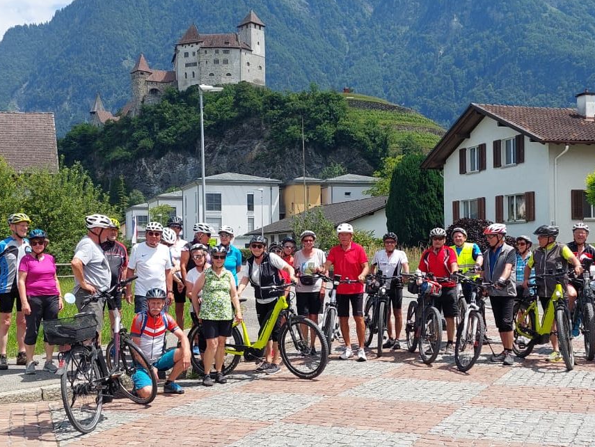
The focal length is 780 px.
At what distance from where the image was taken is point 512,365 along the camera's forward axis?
10.4 metres

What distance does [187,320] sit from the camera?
15.3 metres

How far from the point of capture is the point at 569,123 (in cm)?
3757

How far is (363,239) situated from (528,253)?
34.3m

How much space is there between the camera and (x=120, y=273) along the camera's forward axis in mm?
9888

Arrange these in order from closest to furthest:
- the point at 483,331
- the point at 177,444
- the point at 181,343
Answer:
the point at 177,444, the point at 181,343, the point at 483,331

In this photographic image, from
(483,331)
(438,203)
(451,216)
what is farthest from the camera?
(438,203)

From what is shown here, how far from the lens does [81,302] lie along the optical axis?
902cm

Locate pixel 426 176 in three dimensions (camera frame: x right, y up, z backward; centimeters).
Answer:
(869, 317, -5299)

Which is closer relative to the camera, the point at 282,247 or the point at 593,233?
the point at 282,247

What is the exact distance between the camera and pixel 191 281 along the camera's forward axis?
9.91m

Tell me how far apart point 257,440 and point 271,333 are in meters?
3.37

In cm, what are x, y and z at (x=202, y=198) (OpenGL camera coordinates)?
(-317, 85, -2617)

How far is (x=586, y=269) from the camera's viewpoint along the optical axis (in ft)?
35.5

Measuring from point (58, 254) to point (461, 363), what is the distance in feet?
67.4

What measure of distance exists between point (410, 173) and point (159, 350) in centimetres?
4525

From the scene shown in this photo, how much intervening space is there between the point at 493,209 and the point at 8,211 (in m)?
23.7

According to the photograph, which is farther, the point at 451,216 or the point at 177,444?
the point at 451,216

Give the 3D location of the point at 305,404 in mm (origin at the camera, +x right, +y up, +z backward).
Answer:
(86, -1872, -8110)

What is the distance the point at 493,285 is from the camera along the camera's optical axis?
10236 millimetres

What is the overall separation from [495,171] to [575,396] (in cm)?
3211

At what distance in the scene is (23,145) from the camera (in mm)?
37111
